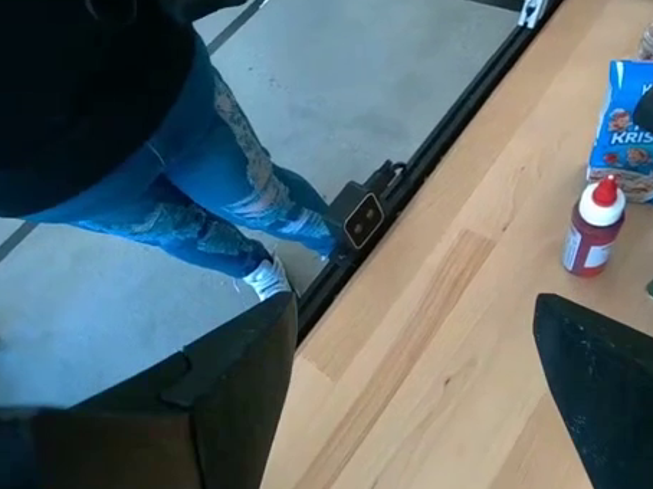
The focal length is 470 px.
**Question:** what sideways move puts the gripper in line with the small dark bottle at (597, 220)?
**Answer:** Best guess: 14.0 centimeters right.

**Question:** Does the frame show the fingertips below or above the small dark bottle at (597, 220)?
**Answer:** In the frame, the fingertips are below the small dark bottle at (597, 220).

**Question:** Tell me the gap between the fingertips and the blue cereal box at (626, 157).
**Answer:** Roughly 32.3 centimeters.

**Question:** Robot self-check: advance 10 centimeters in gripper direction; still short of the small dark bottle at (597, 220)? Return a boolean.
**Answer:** True

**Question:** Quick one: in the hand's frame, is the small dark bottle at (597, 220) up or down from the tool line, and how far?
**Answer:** Move 4.7 centimeters down.

